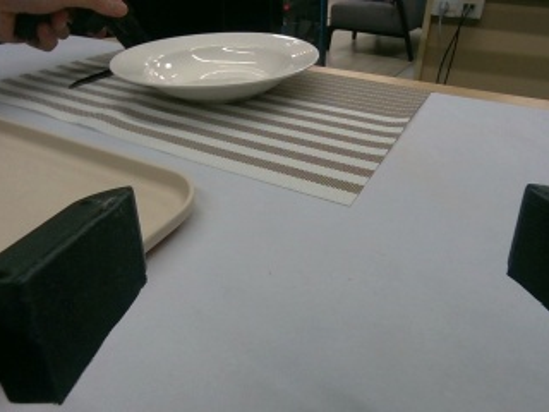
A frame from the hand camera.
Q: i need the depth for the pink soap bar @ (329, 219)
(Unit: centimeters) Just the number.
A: not found
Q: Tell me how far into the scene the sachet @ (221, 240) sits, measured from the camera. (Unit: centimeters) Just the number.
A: sachet not found
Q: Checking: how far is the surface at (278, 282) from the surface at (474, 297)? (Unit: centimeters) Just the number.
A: 9.2
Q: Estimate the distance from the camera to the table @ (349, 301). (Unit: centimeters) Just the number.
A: 16.9
